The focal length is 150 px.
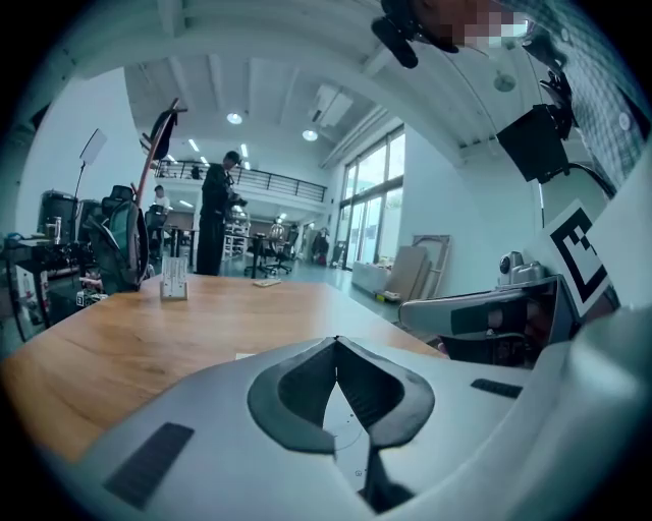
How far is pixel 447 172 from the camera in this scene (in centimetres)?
202.7

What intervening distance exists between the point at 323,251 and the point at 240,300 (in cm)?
505.6

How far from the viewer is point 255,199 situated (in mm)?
5330

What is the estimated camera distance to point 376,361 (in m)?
0.07

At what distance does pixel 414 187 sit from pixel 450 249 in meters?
1.43

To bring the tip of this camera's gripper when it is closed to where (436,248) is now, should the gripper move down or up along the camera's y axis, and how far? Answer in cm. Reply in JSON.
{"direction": "up", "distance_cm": 24.8}

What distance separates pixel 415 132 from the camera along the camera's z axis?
2553 mm

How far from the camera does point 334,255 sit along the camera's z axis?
526.1cm

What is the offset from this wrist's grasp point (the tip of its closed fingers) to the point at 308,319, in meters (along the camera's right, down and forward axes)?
(-0.086, 0.133, 0.364)

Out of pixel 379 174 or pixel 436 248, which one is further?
pixel 379 174

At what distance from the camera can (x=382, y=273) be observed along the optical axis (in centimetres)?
266.8

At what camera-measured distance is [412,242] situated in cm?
261.9

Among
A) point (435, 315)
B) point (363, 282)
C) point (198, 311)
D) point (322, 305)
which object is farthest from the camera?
point (363, 282)

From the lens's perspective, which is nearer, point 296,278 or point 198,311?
point 198,311

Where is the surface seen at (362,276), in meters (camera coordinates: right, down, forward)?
(0.613, 0.315, 3.142)

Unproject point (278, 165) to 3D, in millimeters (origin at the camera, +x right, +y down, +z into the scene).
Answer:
(-2067, -3689, 5199)

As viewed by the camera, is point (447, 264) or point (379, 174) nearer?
point (447, 264)

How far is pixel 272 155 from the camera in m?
4.92

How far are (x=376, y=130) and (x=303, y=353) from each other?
16.857ft

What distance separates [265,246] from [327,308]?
2.58 m

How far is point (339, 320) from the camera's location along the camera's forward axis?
500 mm

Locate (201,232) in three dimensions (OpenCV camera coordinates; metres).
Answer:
(-1.457, -0.319, 1.399)

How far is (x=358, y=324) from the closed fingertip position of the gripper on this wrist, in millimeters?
412

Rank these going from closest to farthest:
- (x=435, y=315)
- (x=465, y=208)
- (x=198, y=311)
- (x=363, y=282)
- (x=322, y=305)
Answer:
1. (x=435, y=315)
2. (x=198, y=311)
3. (x=322, y=305)
4. (x=465, y=208)
5. (x=363, y=282)

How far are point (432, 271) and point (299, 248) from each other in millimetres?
4776

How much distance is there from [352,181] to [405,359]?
18.842 ft

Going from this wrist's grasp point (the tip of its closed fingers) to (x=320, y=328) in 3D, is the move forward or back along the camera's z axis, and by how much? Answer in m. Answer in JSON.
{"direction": "forward", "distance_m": 0.318}
